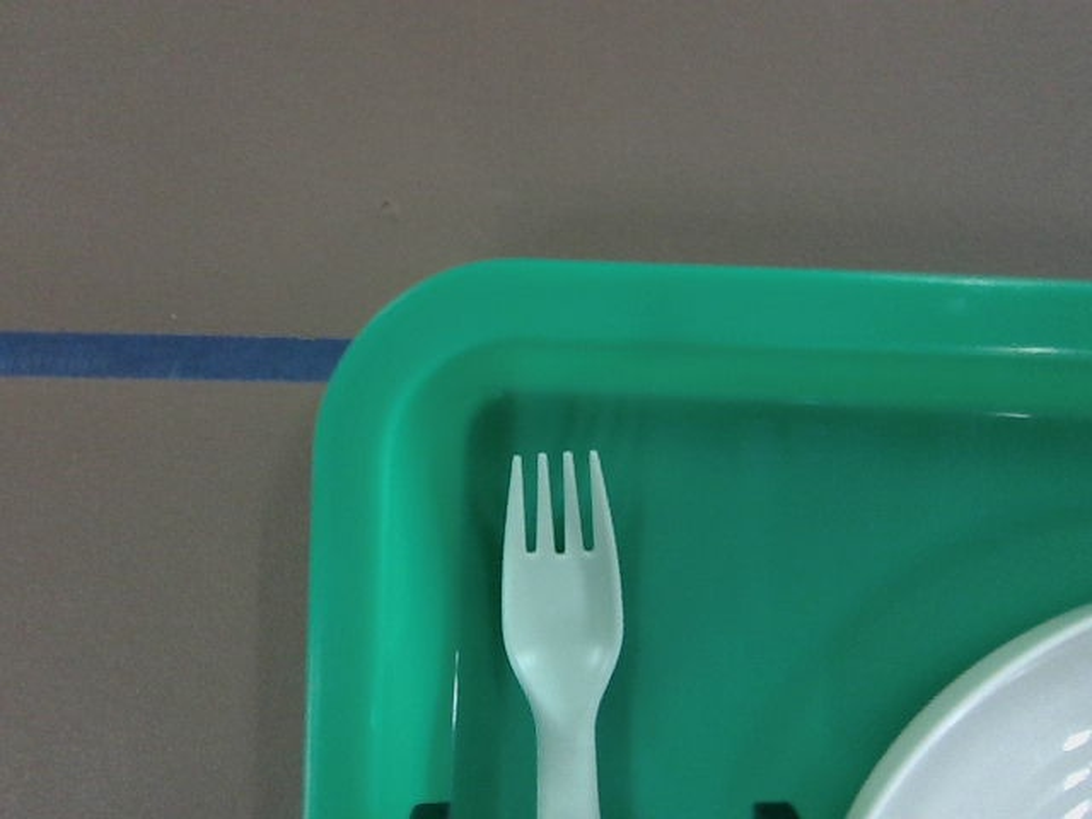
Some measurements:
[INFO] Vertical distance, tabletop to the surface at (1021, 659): 2 cm
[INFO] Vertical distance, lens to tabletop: 17 cm
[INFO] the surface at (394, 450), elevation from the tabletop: 3 cm
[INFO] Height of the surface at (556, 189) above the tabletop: 0 cm
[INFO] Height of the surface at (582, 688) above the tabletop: 2 cm
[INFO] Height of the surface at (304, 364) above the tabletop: 0 cm
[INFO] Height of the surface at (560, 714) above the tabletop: 2 cm
